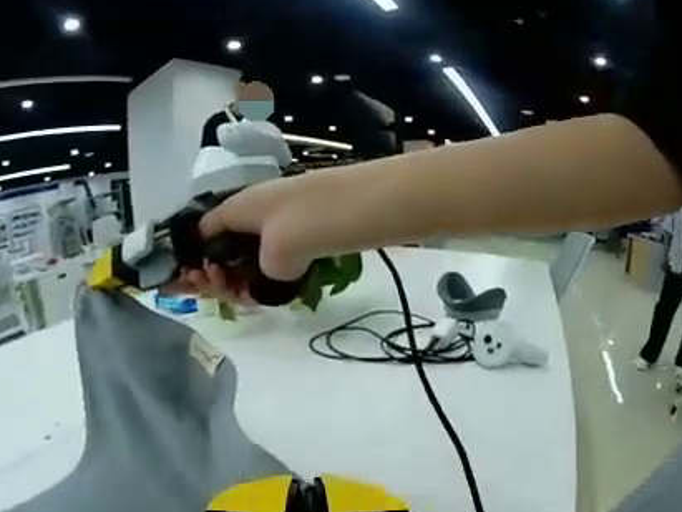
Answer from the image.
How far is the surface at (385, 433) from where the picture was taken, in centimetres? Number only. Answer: 37.5
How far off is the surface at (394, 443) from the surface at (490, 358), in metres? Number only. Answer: 0.253
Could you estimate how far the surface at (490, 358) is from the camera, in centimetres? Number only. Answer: 52.2
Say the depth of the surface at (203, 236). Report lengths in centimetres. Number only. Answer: 23.0
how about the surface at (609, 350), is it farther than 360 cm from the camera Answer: no
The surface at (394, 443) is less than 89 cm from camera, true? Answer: yes
